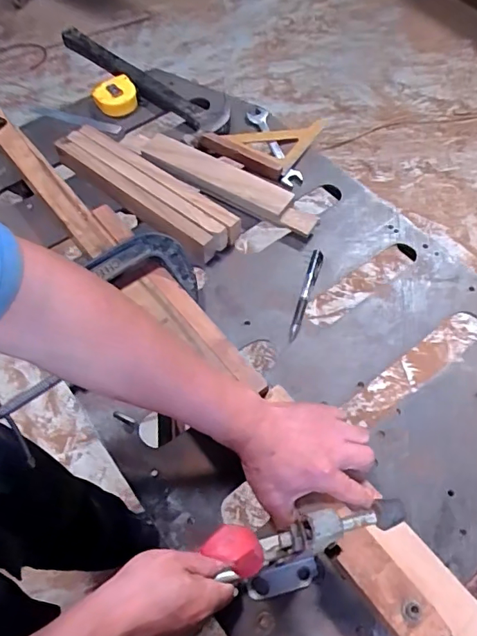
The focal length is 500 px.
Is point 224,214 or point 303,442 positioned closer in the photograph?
point 303,442

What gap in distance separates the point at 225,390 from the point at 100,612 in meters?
0.196

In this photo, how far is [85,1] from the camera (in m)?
2.290

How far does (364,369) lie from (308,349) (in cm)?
7.0

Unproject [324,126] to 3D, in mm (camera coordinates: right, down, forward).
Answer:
(337, -755, 1948)

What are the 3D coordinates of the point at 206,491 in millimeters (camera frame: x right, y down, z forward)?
(-33, 181, 517)

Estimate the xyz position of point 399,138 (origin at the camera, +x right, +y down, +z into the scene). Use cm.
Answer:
(63.5, -70.9, 195.5)

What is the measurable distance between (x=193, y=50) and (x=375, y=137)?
87.5 cm

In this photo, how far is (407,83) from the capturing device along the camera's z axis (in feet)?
7.038

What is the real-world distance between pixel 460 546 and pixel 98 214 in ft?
1.859

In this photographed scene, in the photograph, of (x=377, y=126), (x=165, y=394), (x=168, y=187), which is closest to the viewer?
(x=165, y=394)

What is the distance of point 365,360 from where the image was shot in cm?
59.0

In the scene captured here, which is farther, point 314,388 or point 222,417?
point 314,388

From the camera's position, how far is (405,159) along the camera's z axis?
6.219ft

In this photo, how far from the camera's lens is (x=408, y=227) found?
0.699 m

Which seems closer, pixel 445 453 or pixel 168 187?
pixel 445 453

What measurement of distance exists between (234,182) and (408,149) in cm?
151.4

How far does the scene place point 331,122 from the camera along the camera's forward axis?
6.504 feet

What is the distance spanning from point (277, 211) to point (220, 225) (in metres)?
0.086

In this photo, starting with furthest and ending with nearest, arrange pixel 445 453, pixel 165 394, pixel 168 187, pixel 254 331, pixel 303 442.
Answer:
1. pixel 168 187
2. pixel 254 331
3. pixel 445 453
4. pixel 303 442
5. pixel 165 394

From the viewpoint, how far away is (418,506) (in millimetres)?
509

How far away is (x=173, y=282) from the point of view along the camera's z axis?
60.2cm

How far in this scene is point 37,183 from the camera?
2.260 ft
